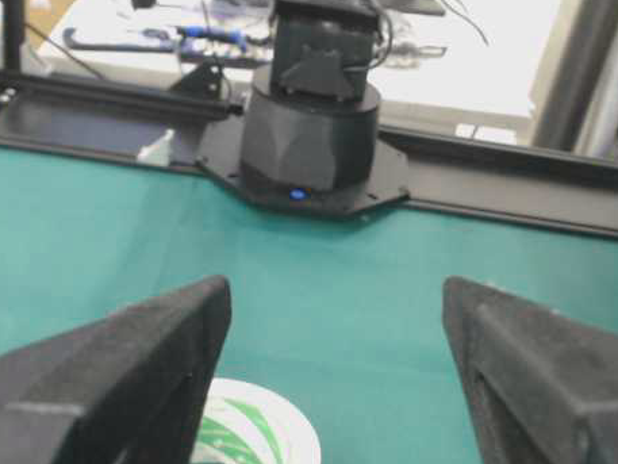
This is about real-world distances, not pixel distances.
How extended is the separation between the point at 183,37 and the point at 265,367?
616 mm

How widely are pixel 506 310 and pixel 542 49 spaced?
2.323 metres

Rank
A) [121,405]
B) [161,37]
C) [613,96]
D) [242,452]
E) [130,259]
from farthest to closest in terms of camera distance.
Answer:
[613,96]
[161,37]
[130,259]
[242,452]
[121,405]

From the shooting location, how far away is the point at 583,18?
218.4 centimetres

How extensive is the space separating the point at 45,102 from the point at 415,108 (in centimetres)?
41.8

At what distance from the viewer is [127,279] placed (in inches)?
25.33

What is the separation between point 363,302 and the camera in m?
0.657

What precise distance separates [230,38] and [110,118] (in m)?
0.273

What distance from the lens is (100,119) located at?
33.92 inches

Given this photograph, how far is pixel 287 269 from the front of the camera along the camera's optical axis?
681 millimetres

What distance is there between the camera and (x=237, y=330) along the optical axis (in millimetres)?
605

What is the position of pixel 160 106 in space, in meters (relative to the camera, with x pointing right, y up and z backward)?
(-0.149, 0.126, -0.894)

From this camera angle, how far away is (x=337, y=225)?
0.752 meters

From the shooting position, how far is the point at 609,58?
2.238 m

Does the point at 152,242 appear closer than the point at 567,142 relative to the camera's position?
Yes

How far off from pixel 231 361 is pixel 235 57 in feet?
1.820

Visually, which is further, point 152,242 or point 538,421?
point 152,242

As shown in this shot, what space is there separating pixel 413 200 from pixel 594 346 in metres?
0.699

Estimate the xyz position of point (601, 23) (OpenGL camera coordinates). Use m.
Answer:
(0.723, 0.516, -2.165)

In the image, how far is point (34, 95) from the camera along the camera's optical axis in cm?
89.0

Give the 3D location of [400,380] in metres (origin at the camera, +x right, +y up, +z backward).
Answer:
(0.061, -0.099, -0.582)

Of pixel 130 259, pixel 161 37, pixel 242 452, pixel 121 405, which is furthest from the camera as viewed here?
pixel 161 37
